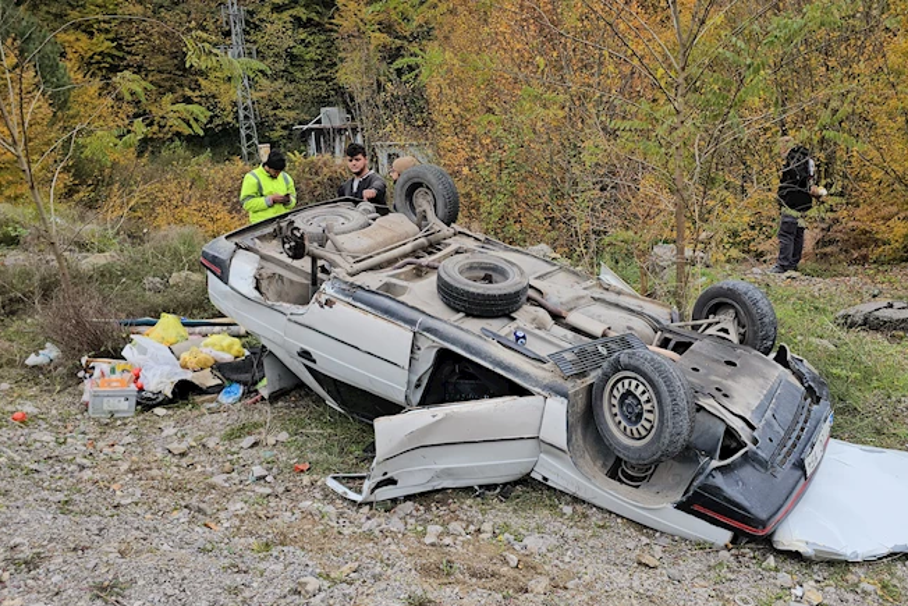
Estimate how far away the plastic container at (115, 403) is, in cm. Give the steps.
Endpoints: (87, 403), (136, 403)
Real span ~ 35.9 cm
Span in the image = 136 - 87 = 49 px
Focal length ~ 700 px
Depth = focal length * real span / span in the image = 700 * 35.9 / 49 = 512.9 cm
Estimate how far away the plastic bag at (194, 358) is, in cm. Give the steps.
Endpoints: (179, 360), (215, 360)
Real span ~ 29.6 cm
Span in the image = 215 - 179 = 36 px
Depth = focal length * real span / span in the image = 700 * 29.6 / 36 = 575.6 cm
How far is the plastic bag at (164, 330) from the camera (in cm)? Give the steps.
Endpoints: (179, 317), (157, 342)
Real span ~ 29.3 cm
Span in the image = sqrt((179 - 157)**2 + (342 - 317)**2) = 33 px
Depth = focal length * real span / span in the image = 700 * 29.3 / 33 = 621.5 cm
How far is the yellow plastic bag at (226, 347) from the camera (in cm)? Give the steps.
Endpoints: (203, 340), (245, 353)
Real span ~ 37.4 cm
Span in the image = sqrt((245 - 203)**2 + (353 - 340)**2) = 44 px
Depth = focal length * real span / span in the image = 700 * 37.4 / 44 = 595.0 cm
